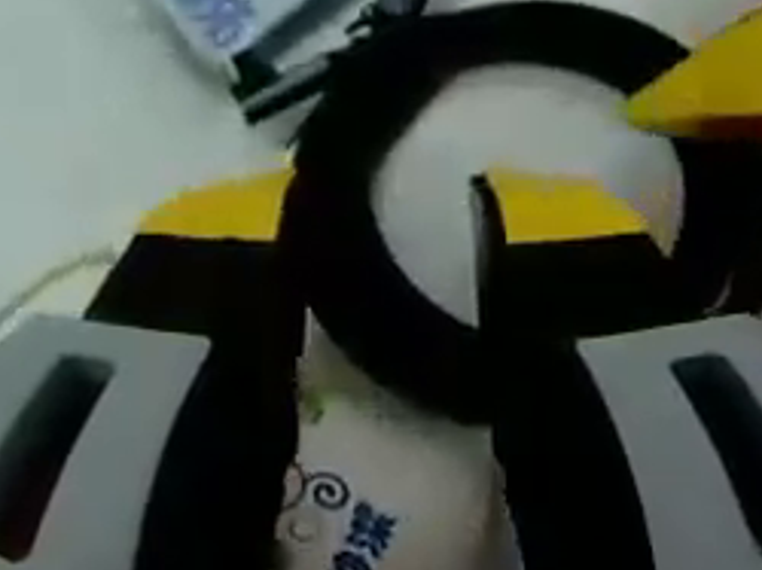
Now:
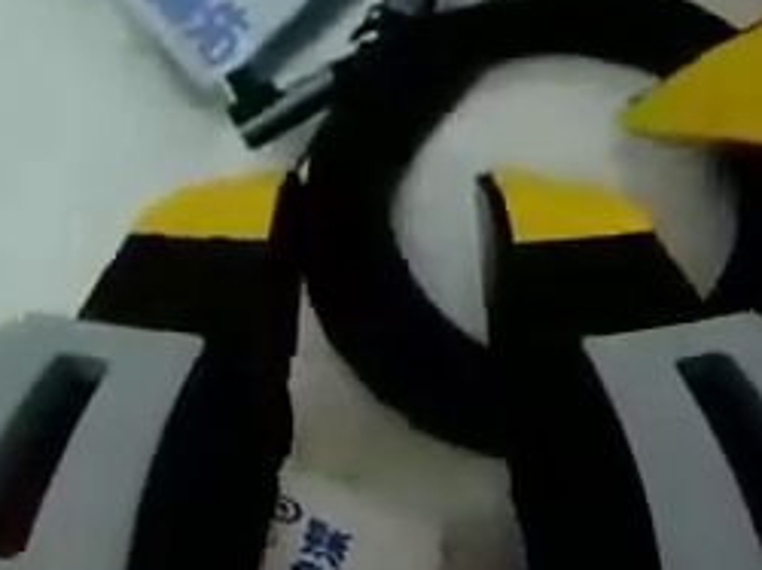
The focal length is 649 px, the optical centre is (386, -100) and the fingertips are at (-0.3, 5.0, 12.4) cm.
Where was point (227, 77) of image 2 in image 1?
[232, 58]
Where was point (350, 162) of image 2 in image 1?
[339, 147]
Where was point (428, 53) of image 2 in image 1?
[415, 51]
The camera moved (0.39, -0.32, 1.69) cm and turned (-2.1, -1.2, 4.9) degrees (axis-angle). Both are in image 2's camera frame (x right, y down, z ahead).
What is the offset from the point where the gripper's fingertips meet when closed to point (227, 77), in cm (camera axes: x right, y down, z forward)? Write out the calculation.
In image 1: (232, 58)
Lens distortion: small
Without the rotation = (232, 58) rotated by (2.1, 1.2, -4.9) degrees = (260, 44)
Parallax in x = 260 - 227 = 33 px
Pixels from centre = 260 - 386 = -126 px
Depth = (focal length * move right - pixels from centre * move ahead) / parallax = (649 * 0.39 - (-126) * 1.69) / 33 = (253.11 - (-212.94)) / 33 = 466.05 / 33 = 14.1 cm
Right of the camera ≈ -3.6 cm
Down from the camera ≈ 4.0 cm
From the fingertips = (right, down, depth) - fingertips = (-3.6, 4.0, 14.1) - (-0.3, 5.0, 12.4) = (-3.3, -1.0, 1.7) cm
If I closed now, would that point be between the fingertips? no
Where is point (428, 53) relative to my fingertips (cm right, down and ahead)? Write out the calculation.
In image 1: (415, 51)
Lens distortion: small
Without the rotation = (415, 51) rotated by (2.1, 1.2, -4.9) degrees = (440, 23)
Parallax in y = 23 - 53 = -30 px
Pixels from centre = 23 - (-100) = 123 px
Depth = (focal length * move down - pixels from centre * move ahead) / parallax = (649 * (-0.32) - 123 * 1.69) / (-30) = (-207.68 - 207.87) / (-30) = -415.55 / (-30) = 13.9 cm
Right of the camera = (x - centre x) * depth / focal length = (428 - 386) * 13.9 / 649 = 0.9 cm
Down from the camera = (y - centre y) * depth / focal length = (53 - (-100)) * 13.9 / 649 = 3.3 cm
From the fingertips = (right, down, depth) - fingertips = (0.9, 3.3, 13.9) - (-0.3, 5.0, 12.4) = (1.2, -1.7, 1.5) cm
If I closed now, would that point be between the fingertips? maybe
